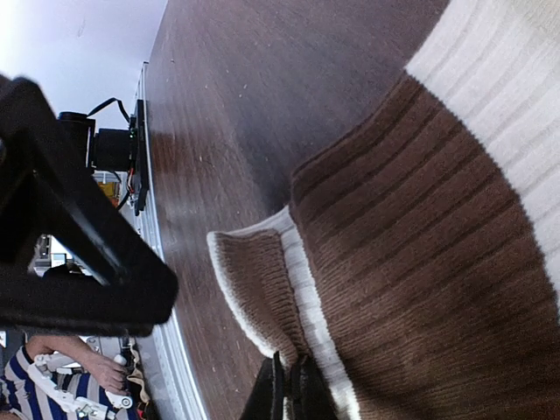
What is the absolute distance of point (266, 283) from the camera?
10.2 centimetres

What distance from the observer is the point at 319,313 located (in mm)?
88

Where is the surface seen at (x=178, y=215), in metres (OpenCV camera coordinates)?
(-0.085, 0.006, 0.228)

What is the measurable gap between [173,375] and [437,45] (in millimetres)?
333

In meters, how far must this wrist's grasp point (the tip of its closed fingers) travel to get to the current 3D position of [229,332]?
0.068

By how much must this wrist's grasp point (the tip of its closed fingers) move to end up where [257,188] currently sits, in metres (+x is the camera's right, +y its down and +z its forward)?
(-0.013, -0.063, 0.035)

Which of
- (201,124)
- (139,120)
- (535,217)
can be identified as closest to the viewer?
(535,217)

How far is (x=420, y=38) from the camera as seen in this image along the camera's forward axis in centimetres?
6.2

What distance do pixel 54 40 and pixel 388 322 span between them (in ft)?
2.094

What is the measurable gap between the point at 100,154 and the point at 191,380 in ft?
1.034

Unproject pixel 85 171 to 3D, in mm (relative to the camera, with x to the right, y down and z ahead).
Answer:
(-55, -10, 69)

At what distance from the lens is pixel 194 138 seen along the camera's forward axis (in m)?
0.199

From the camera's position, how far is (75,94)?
0.481 m

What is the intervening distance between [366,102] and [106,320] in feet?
0.300

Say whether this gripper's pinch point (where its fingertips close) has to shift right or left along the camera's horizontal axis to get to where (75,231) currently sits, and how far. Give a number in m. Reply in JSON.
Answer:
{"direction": "left", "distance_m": 0.079}

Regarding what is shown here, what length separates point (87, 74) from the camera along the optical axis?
0.463 meters

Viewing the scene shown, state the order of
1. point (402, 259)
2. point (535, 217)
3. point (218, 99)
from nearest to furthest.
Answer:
point (535, 217), point (402, 259), point (218, 99)

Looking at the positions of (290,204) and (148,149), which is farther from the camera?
(148,149)

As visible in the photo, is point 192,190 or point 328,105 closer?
point 328,105

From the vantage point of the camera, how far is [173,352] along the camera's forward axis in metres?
0.258

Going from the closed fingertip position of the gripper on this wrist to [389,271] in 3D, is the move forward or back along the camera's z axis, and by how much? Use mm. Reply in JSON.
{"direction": "back", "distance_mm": 23}

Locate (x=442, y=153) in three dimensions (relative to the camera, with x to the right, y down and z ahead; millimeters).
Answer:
(36, -12, 60)

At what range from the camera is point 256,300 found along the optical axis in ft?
0.325

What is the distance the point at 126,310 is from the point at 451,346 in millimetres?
80

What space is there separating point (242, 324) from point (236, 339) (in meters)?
0.056

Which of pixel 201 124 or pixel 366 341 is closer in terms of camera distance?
pixel 366 341

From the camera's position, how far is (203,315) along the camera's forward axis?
7.23 inches
